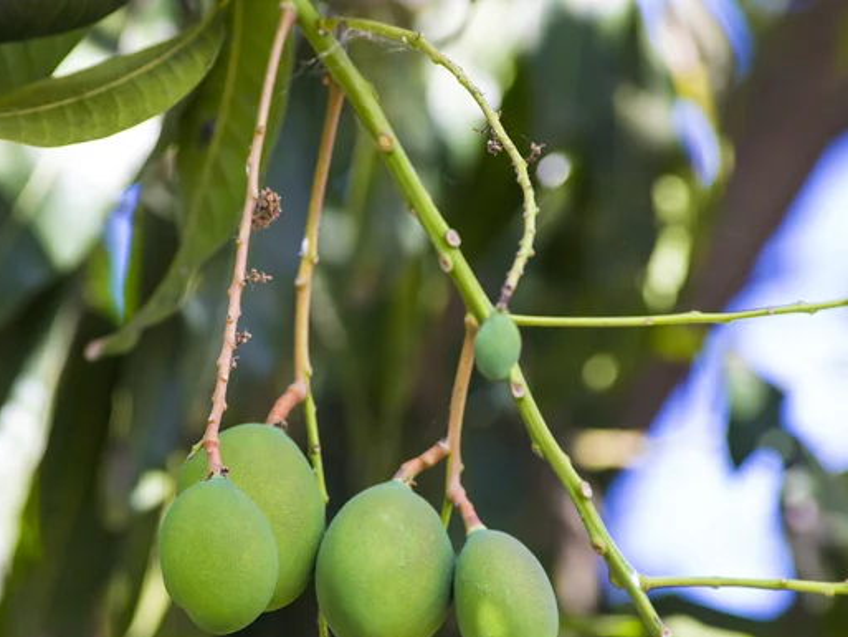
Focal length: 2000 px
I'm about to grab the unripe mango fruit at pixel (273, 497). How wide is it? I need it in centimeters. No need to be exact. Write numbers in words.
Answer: six centimetres
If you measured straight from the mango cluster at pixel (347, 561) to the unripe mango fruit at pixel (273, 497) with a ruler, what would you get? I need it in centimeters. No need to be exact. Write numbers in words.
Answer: five centimetres
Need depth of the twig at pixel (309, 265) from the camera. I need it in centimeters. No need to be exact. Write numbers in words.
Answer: ninety-seven centimetres
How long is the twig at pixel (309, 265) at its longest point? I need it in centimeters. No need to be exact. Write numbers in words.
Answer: eighteen centimetres
